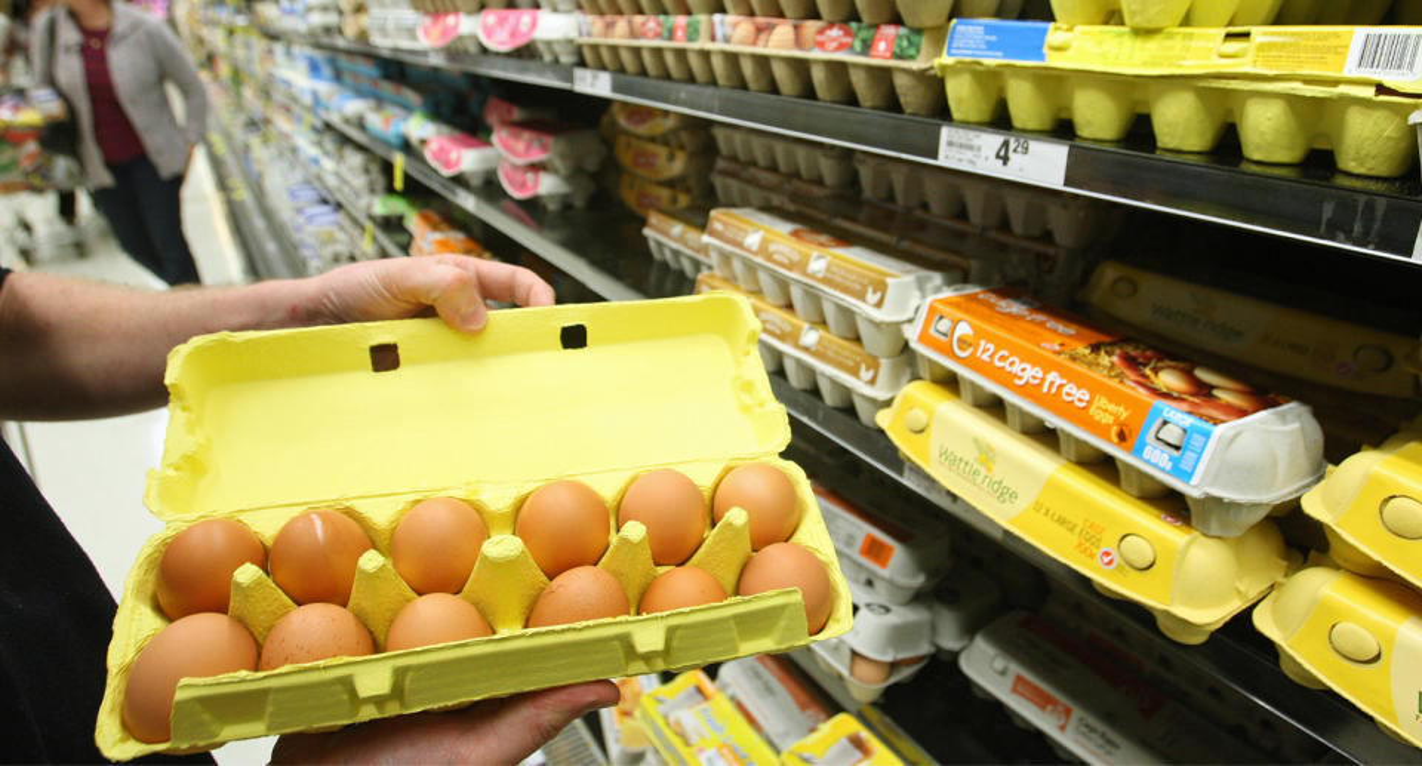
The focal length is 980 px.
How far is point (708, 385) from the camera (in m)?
0.467
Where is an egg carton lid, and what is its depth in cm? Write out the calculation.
Location: (461, 402)
Edge pixels: (168, 433), (763, 375)
Span in pixels = √((763 - 168)² + (433 - 375)²) = 598 px
Real span ≈ 27.3 cm
Distance = focal length × real span / span in pixels = 980 × 27.3 / 598 = 44.7 cm
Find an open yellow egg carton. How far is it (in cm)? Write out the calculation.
Location: (486, 461)
Edge pixels: (137, 562), (788, 437)
Span in pixels = √((788 - 137)² + (562 - 437)²) = 663 px
Real span ≈ 29.3 cm
Distance = focal length × real span / span in pixels = 980 × 29.3 / 663 = 43.3 cm
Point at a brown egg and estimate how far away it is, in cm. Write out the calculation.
Location: (178, 663)
Edge pixels: (123, 720), (236, 621)
Span in pixels = √((236 - 123)² + (720 - 621)²) = 150 px
Real span ≈ 5.3 cm
Distance = focal length × real span / span in pixels = 980 × 5.3 / 150 = 34.6 cm
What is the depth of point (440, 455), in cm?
44.0
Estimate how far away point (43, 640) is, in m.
0.377
